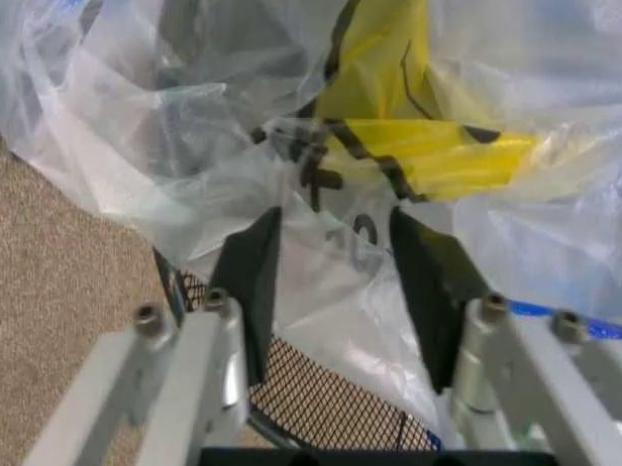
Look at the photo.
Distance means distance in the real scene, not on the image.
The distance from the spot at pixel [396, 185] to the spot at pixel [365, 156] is 1.5 cm.
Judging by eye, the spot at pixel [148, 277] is 39.1 cm from the camera.
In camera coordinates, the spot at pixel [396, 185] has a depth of 12.6 cm.
